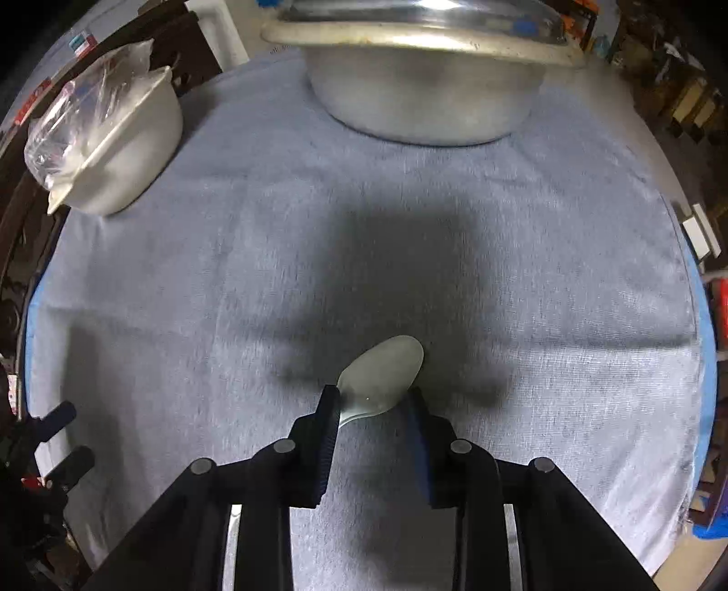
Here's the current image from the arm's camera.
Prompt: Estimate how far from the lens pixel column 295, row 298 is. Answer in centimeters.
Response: about 18.4 cm

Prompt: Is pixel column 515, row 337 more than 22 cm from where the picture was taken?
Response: no

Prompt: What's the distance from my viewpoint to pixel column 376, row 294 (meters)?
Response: about 0.179 m

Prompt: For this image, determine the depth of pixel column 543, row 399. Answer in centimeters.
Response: about 15.2 cm

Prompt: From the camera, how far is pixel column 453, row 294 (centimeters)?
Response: about 17.4 cm

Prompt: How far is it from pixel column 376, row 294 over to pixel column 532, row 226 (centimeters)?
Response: about 13.4 cm

